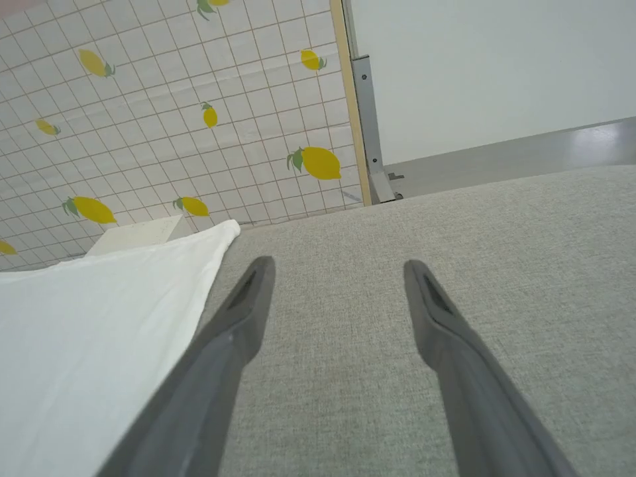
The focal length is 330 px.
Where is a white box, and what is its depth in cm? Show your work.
Location: (135, 235)
Edges: (95, 243), (189, 225)
Size in the image = √((189 − 95)² + (243 − 225)²) = 96 px
True size ≈ 24.5 cm
Distance from the camera = focal length × true size / size in the image = 330 × 24.5 / 96 = 84.2 cm
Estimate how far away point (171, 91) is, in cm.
65.7
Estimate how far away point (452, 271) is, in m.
0.196
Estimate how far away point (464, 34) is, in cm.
75.9
